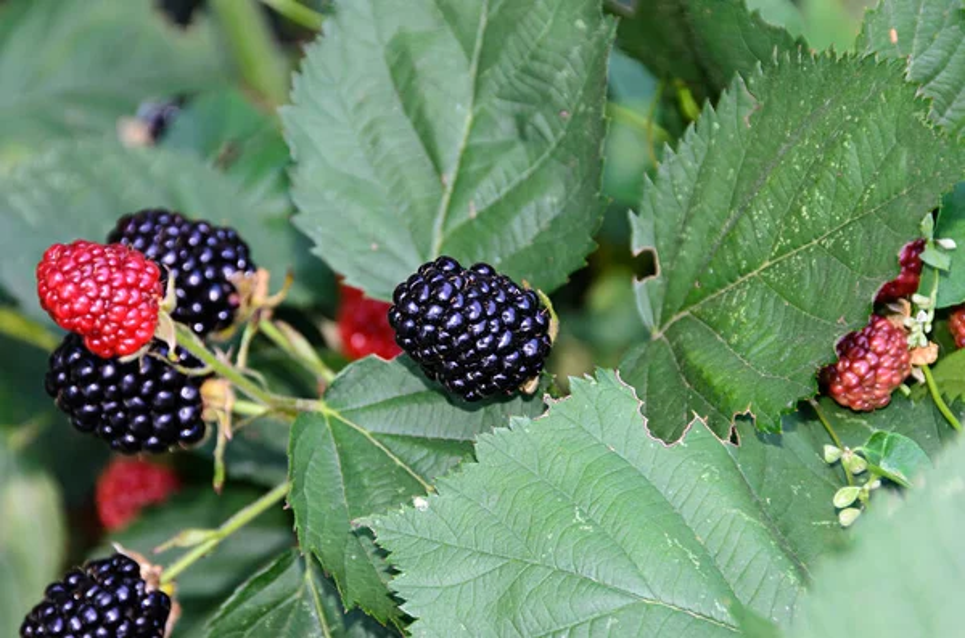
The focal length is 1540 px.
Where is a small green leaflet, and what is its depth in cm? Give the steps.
Pixel: (378, 466)
Opposite edges: (320, 563), (427, 383)
Size in the image = √((427 − 320)² + (563 − 383)²) = 209 px
True size ≈ 3.2 cm
Depth = focal length × true size / size in the image = 1540 × 3.2 / 209 = 23.6 cm
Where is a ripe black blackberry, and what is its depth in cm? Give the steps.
Pixel: (470, 328)
Opposite edges: (394, 293), (544, 362)
Size in the image = √((544 − 394)² + (362 − 293)²) = 165 px
True size ≈ 2.4 cm
Depth = focal length × true size / size in the image = 1540 × 2.4 / 165 = 22.4 cm
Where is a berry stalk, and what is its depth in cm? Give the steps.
Pixel: (225, 532)
Opposite edges: (161, 580), (288, 484)
Size in the image = √((288 − 161)² + (580 − 484)²) = 159 px
True size ≈ 2.5 cm
Depth = focal length × true size / size in the image = 1540 × 2.5 / 159 = 24.2 cm
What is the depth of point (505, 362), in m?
0.226
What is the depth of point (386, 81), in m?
0.263
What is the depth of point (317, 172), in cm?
26.4
